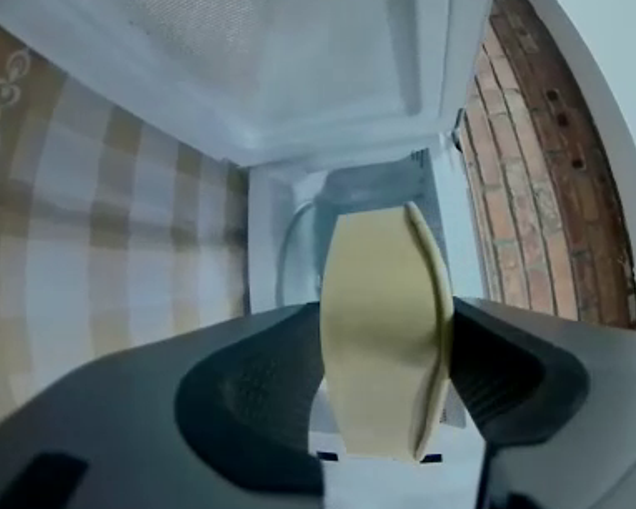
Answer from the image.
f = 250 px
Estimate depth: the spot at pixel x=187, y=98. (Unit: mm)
approx. 157 mm
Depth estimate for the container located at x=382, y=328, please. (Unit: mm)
approx. 85 mm
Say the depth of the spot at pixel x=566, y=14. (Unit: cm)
approx. 22.5 cm
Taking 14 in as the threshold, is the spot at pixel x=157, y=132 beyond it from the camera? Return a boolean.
false
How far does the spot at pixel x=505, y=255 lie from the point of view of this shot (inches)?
approx. 17.8 in
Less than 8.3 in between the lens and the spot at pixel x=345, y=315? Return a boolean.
true
